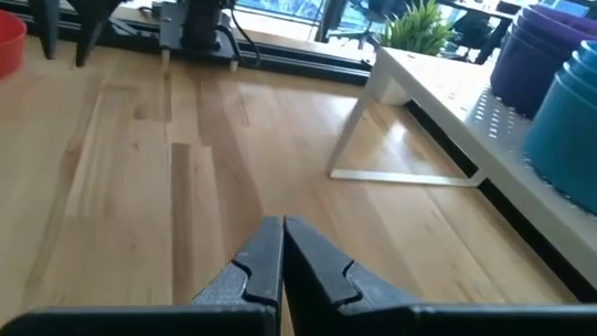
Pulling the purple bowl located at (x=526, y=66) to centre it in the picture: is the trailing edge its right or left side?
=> Right.
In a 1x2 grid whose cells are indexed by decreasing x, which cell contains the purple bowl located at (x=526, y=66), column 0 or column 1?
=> Column 0.
